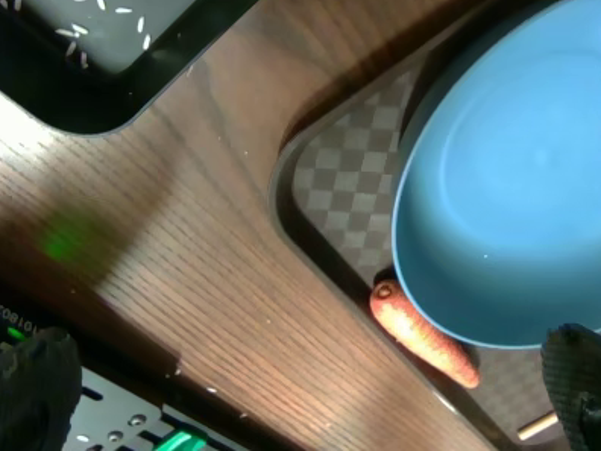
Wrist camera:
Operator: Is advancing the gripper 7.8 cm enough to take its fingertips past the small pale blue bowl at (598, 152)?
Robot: Nope.
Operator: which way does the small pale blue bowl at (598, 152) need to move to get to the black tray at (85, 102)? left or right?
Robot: Left.
